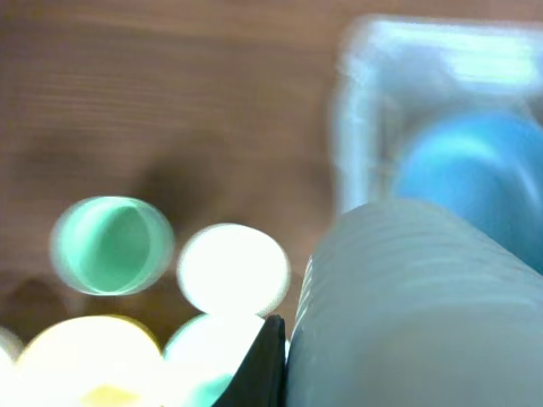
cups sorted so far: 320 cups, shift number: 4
Query: Estimate the distance between the camera and the cup located at x=493, y=175. Report lengths in inches. Reply in plain English.
Result: It's about 14.7 in away.
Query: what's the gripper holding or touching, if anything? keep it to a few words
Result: a blurry pale grey rounded object, maybe a cup
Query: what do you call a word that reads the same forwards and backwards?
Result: it's called a palindrome.
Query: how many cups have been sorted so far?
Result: 320 cups have been sorted so far.
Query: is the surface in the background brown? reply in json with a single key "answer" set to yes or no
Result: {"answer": "yes"}
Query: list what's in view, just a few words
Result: several round cup-like things, a clear bin, a blue rounded object, a brown surface
